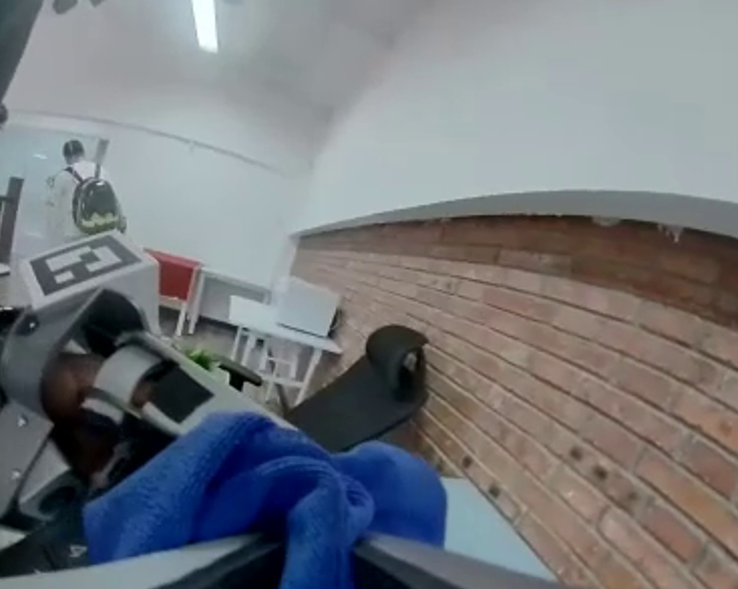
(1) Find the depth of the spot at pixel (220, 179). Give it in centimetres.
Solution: 345
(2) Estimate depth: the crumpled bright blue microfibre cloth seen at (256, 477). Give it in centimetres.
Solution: 8
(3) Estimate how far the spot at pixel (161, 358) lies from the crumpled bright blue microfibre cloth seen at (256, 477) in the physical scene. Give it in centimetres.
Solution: 7
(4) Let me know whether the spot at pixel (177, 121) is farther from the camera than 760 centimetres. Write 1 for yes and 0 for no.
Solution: 0
